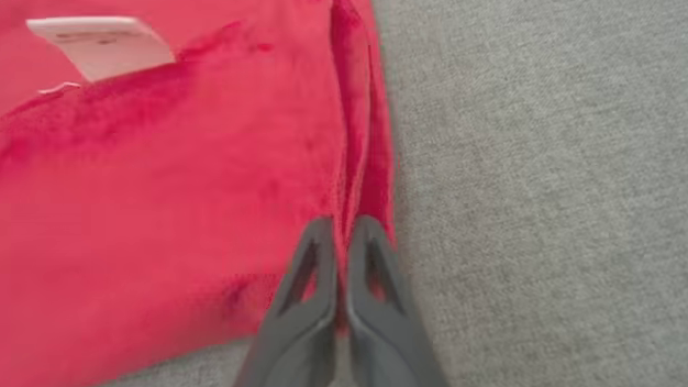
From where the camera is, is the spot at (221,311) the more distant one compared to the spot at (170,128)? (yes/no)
No.
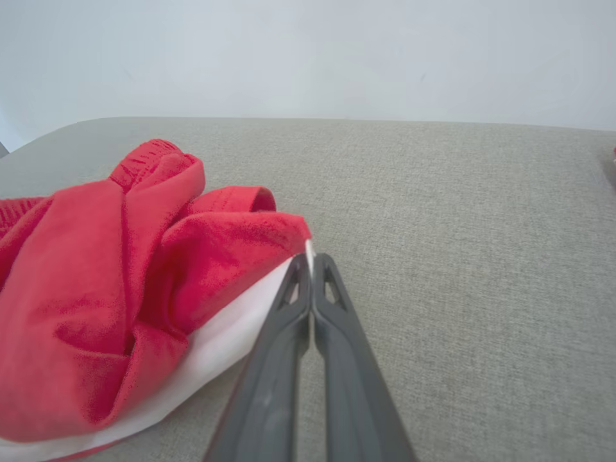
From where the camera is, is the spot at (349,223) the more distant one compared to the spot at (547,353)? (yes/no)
Yes.
